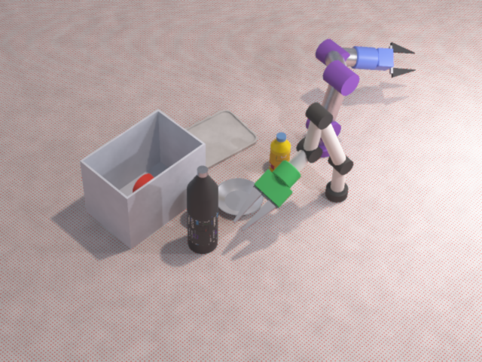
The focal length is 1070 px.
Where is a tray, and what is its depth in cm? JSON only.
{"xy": [223, 136], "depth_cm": 339.3}
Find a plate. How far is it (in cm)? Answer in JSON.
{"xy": [236, 195], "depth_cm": 322.6}
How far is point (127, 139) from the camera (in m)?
3.118
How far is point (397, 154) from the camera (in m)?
3.365
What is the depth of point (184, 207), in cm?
317.8
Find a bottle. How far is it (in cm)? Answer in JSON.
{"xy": [202, 213], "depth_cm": 294.2}
